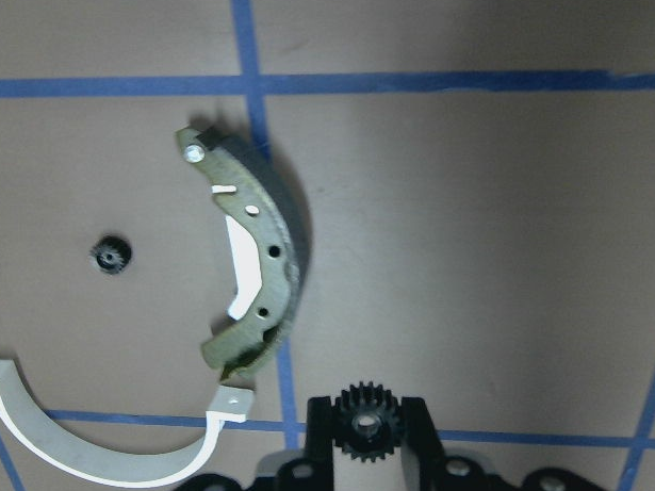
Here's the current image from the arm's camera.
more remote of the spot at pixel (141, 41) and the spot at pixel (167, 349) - the spot at pixel (167, 349)
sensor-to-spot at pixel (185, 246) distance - 30.1 centimeters
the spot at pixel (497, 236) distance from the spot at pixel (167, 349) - 22.7 centimeters
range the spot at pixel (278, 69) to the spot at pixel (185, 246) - 11.9 centimeters
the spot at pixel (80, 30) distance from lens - 25.2 centimeters
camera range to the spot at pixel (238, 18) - 24.4 centimeters
